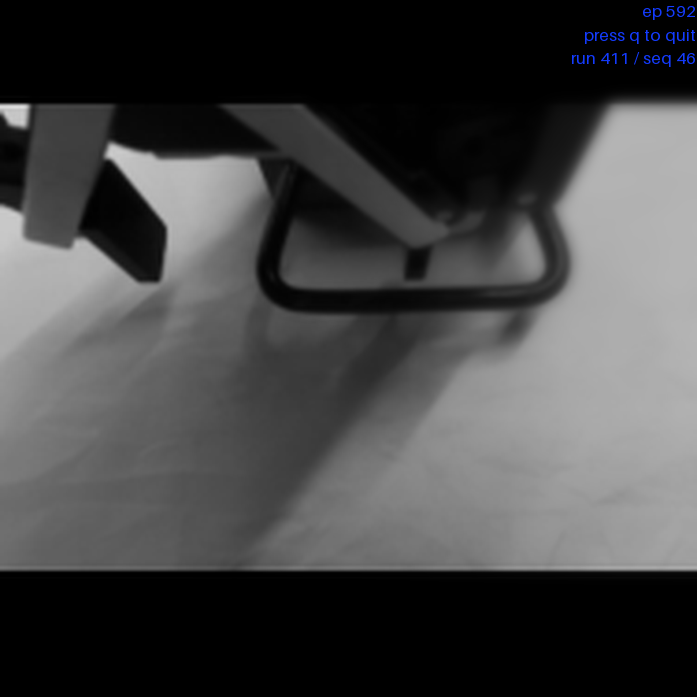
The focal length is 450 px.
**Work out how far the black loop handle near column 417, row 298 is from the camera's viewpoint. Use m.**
Estimated at 0.144 m.

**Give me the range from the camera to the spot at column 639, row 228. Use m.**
The spot at column 639, row 228 sits about 0.176 m away.

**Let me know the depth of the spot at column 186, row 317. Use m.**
0.177 m or so.

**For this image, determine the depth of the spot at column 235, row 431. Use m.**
The spot at column 235, row 431 sits about 0.156 m away.

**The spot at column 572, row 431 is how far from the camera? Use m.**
I'd say 0.146 m.

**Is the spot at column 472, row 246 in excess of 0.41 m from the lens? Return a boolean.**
false

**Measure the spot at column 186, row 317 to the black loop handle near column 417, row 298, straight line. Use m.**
About 0.091 m, straight-line.

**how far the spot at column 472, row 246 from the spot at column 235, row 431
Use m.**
I'd say 0.116 m.

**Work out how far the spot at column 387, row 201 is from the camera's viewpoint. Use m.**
Estimated at 0.096 m.

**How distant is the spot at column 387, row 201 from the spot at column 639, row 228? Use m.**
0.139 m

